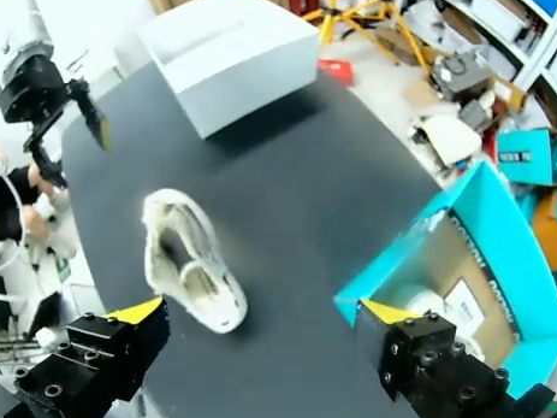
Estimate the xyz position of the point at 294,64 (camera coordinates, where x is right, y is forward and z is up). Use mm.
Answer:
(35, 452, 289)

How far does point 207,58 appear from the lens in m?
0.580

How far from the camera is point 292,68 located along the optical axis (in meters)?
0.461

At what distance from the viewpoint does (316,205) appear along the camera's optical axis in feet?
1.430

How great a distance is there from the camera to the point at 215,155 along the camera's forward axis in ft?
1.574

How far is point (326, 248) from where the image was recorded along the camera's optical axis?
0.411m

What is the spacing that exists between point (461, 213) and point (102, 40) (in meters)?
1.719

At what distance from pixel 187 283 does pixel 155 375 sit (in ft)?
0.666

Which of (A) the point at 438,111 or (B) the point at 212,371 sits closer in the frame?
(B) the point at 212,371

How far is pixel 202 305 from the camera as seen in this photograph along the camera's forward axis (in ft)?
1.175

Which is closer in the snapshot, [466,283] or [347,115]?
[466,283]

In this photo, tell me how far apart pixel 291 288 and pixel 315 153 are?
0.247 meters

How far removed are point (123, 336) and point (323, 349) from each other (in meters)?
0.366

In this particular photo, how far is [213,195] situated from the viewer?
0.453 metres

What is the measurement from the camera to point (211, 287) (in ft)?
1.238

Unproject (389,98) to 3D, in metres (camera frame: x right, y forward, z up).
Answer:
(0.728, 1.441, 0.720)

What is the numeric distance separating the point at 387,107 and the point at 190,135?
135.3 centimetres

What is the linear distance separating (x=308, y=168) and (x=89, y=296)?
1187mm

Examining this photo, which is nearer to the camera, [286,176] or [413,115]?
[286,176]

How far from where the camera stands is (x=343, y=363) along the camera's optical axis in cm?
34.7

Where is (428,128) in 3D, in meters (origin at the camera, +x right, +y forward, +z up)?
(0.821, 1.163, 0.438)

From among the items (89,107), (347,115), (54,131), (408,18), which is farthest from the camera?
(408,18)

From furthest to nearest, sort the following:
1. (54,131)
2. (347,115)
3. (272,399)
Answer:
(54,131) > (347,115) > (272,399)
